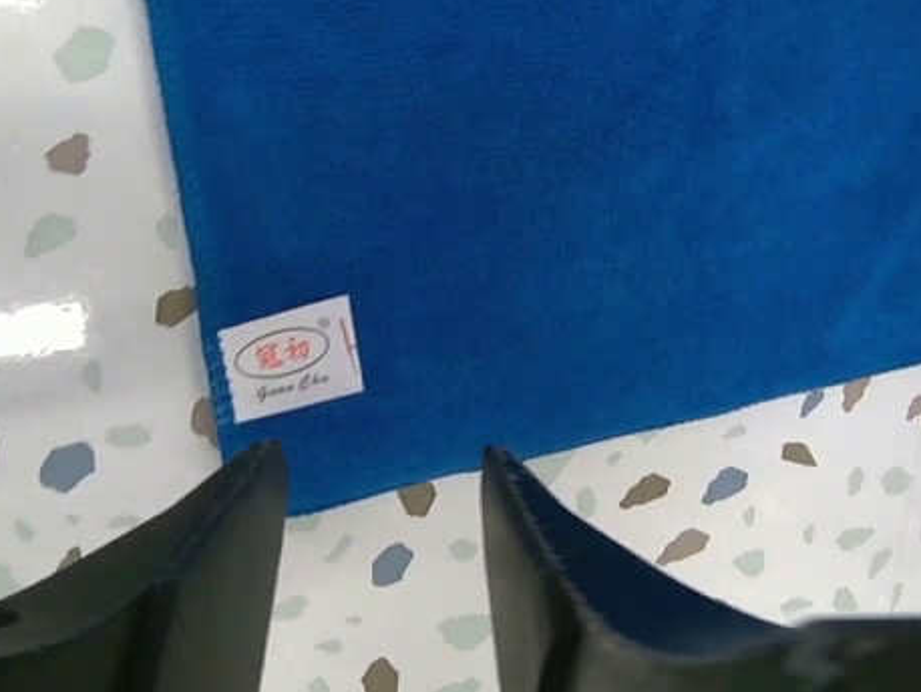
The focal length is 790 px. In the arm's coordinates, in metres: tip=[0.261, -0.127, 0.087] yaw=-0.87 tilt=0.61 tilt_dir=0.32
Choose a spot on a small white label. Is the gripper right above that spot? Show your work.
Small white label: pixel (292, 361)
Where the gripper would land: (323, 347)
Offset right in the image ≈ -0.009 m
Offset up in the image ≈ -0.003 m
Image right, in the arm's axes = (cos(yaw), sin(yaw)) = (cos(-0.87), sin(-0.87)) = (0.645, -0.764)
Image up, in the arm's axes = (-sin(yaw), cos(yaw)) = (0.764, 0.645)
Move = offset right · image right + offset up · image up = -0.009 · (0.645, -0.764) + (-0.003) · (0.764, 0.645) = (-0.008, 0.005) m
New position = tip + move = (0.261, -0.127) + (-0.008, 0.005) = (0.253, -0.122) m
Distance to move = √((-0.008)² + 0.005²) = 0.009 m
Lined up (within 0.02 m)? 0.009 < 0.02, so yes
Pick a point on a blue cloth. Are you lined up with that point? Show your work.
Blue cloth: pixel (648, 131)
Where the gripper would land: (323, 347)
Offset right in the image ≈ 0.093 m
Offset up in the image ≈ 0.058 m
Image right, in the arm's axes = (cos(yaw), sin(yaw)) = (cos(-0.87), sin(-0.87)) = (0.645, -0.764)
Image up, in the arm's axes = (-sin(yaw), cos(yaw)) = (0.764, 0.645)
Move = offset right · image right + offset up · image up = 0.093 · (0.645, -0.764) + 0.058 · (0.764, 0.645) = (0.104, -0.034) m
New position = tip + move = (0.261, -0.127) + (0.104, -0.034) = (0.365, -0.161) m
Distance to move = √(0.104² + (-0.034)²) = 0.109 m
Lined up (within 0.02 m)? 0.109 ≥ 0.02, so no
